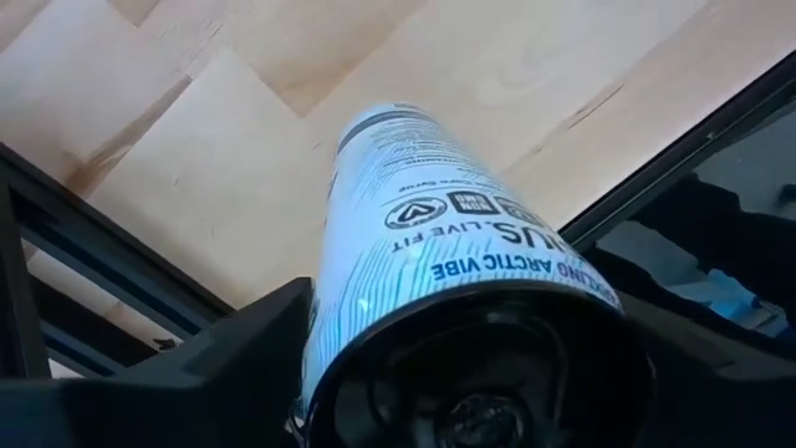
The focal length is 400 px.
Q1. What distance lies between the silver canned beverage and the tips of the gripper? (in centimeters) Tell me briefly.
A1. Roughly 4.6 centimetres.

